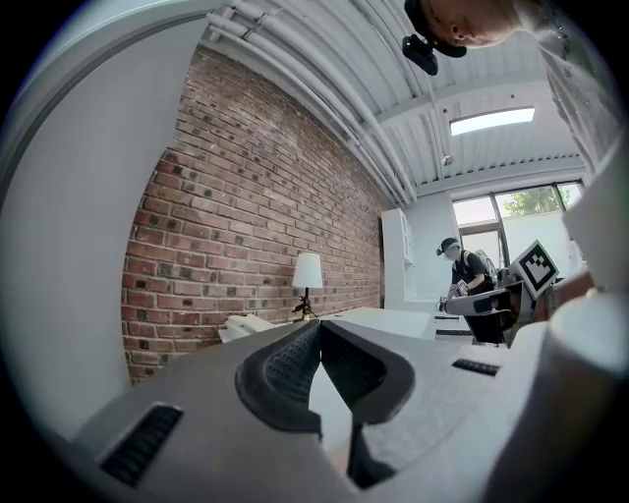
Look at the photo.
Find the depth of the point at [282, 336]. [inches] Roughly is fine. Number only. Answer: 3
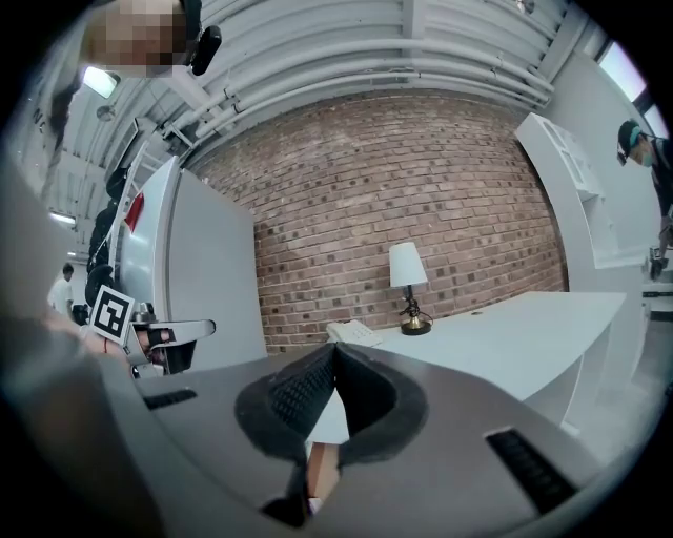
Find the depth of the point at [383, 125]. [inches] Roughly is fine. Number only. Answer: 34
